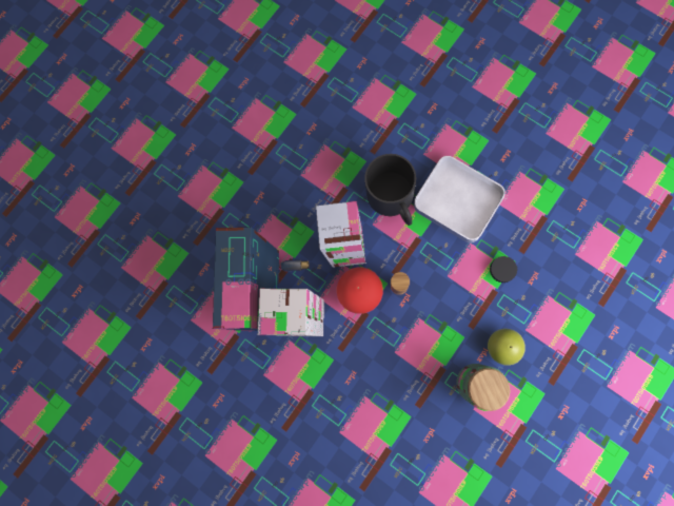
Operator: Which is the far one, the spot at <35, 13> or the tray at <459, 199>? Use a full sentence.
Robot: From the camera's viewpoint, the farther of the spot at <35, 13> and the tray at <459, 199> is the spot at <35, 13>.
Operator: From the camera, how far is the box at <241, 277>? Use a full sentence.
Robot: The box at <241, 277> appears at a camera distance of 75.7 cm.
Operator: What's the distance between the plug at <294, 265> and the box at <241, 277>? Use a full sentence.
Robot: Measured point to point, the plug at <294, 265> and the box at <241, 277> are 19.3 cm apart.
Operator: camera to the plug at <294, 265> distance pls
Use a full sentence.
Robot: In this image, the depth of the plug at <294, 265> is roughly 94.0 cm.
Operator: Compute the norm of the vector from the tray at <459, 199> to the spot at <497, 271>. Use a full sentence.
Robot: A straight line from the tray at <459, 199> to the spot at <497, 271> would be 15.3 cm long.
Operator: The spot at <336, 212>: less than 60 cm from camera? Yes or no?
Robot: No.
Operator: Where along the depth axis is the spot at <486, 192>, counting from the camera? Use a full sentence.
Robot: The spot at <486, 192> sits 94.7 cm from the camera.
Operator: distance from the spot at <388, 21> to the spot at <336, 212>? Use a full sentence.
Robot: As the crow flies, the spot at <388, 21> to the spot at <336, 212> is 49.5 cm.
